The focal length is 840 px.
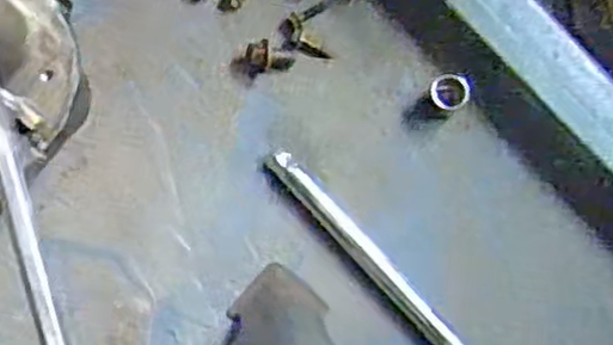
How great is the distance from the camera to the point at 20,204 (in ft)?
0.67

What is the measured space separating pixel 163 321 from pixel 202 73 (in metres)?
0.17

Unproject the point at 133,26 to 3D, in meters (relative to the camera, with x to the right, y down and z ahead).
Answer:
(-0.118, -0.099, 0.564)

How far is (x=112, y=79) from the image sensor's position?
557mm

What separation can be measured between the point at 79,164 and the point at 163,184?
0.192 feet

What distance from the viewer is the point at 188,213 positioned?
55.0cm

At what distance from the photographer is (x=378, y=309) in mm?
541

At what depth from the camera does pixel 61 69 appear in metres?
0.37

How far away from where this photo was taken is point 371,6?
56.5cm

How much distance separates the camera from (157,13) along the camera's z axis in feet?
1.86

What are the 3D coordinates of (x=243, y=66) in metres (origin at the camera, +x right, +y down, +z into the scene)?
(-0.043, -0.072, 0.567)

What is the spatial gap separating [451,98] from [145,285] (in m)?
0.23

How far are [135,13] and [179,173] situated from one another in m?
0.12

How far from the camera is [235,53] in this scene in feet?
1.86

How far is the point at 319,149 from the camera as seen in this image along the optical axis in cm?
55.6

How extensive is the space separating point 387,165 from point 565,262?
0.13 metres

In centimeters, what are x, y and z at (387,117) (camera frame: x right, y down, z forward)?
(5.2, -3.6, 55.7)

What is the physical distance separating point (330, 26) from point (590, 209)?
206 millimetres
